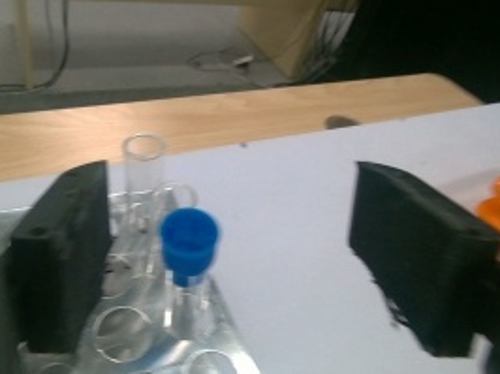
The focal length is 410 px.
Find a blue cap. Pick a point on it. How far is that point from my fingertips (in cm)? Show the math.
Where the fingertips would meet: at (225, 191), depth ≈ 11.2 cm
Blue cap: at (188, 230), depth ≈ 10.9 cm
Ahead = object depth - fingertip depth = 10.9 - 11.2 = -0.3 cm
Right of the fingertips ≈ -1.0 cm
Down from the fingertips ≈ 1.0 cm
Straight-line distance = sqrt(ahead^2 + right^2 + down^2) = sqrt((-0.3)^2 + (-1.0)^2 + 1.0^2) = 1.4 cm
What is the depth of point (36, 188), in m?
0.271
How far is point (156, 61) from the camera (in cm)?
183.5
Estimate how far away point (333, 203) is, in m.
0.315
